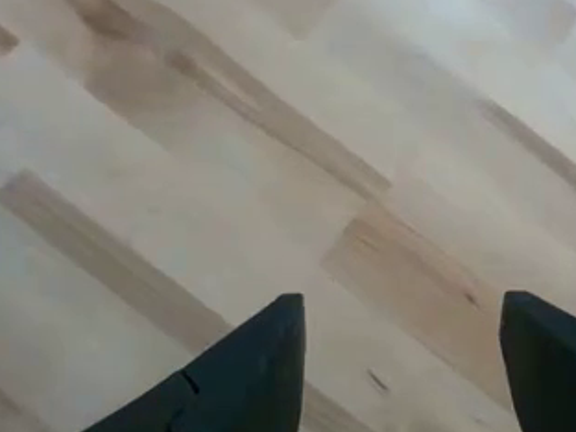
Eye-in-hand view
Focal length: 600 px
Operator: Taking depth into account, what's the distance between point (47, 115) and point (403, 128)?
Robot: 16.7 cm
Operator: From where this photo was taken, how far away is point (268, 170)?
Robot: 28.8 cm
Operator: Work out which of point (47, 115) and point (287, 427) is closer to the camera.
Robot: Point (287, 427)
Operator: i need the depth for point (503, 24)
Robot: 32.8 cm
